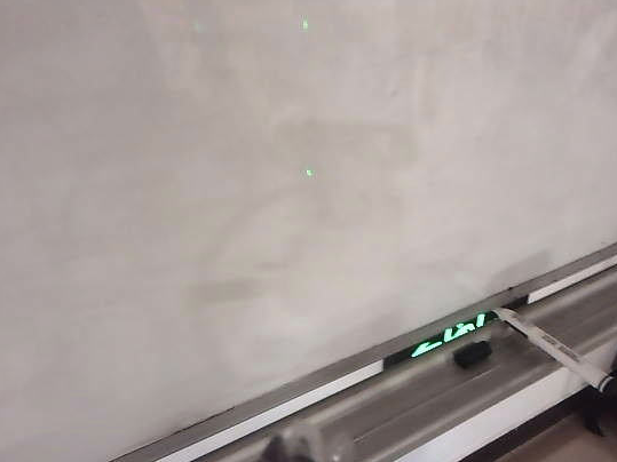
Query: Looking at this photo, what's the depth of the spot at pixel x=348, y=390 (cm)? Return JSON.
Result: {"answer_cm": 43.5}
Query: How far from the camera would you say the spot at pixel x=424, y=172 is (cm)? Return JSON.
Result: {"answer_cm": 35.6}
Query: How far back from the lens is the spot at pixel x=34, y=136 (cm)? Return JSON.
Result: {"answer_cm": 23.3}
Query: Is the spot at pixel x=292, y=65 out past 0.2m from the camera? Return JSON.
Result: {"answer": true}
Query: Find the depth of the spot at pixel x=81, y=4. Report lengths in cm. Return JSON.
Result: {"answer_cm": 21.6}
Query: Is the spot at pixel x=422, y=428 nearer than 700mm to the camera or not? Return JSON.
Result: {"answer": true}
